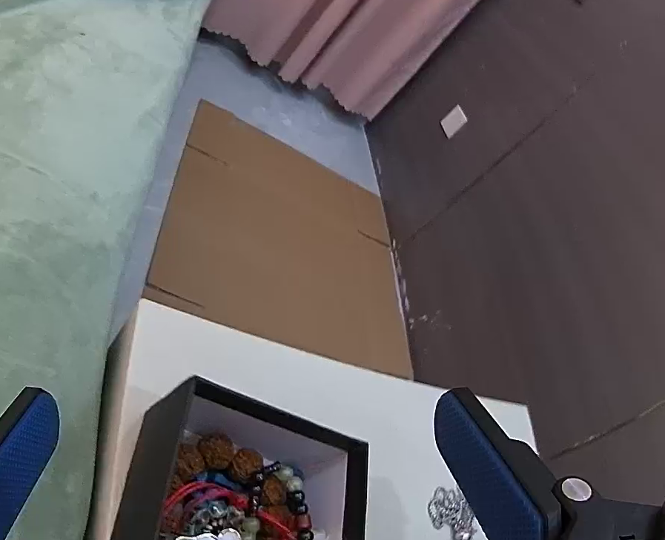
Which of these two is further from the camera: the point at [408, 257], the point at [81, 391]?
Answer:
The point at [408, 257].
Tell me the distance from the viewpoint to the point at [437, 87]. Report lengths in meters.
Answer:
1.47 metres.
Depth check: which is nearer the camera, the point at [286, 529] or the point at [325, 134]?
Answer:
The point at [286, 529].
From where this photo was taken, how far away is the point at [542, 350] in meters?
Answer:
0.86 metres.
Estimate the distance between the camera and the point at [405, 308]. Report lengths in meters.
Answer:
1.24 metres.
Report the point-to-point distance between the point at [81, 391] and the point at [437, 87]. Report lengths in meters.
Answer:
1.53 metres.
